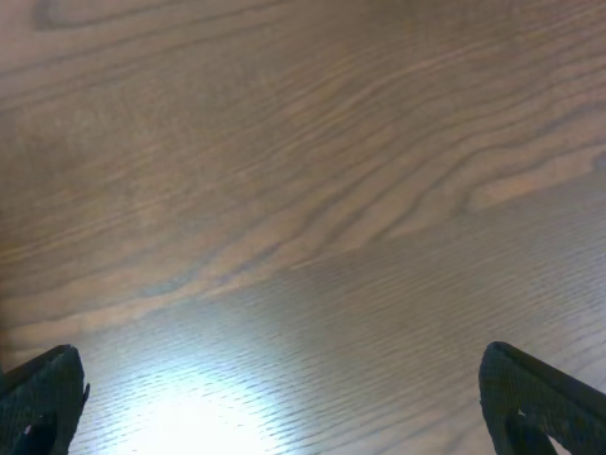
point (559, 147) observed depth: 12.9 inches
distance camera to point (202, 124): 12.6 inches
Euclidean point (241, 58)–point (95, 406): 12.1 inches
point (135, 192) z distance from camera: 12.7 inches
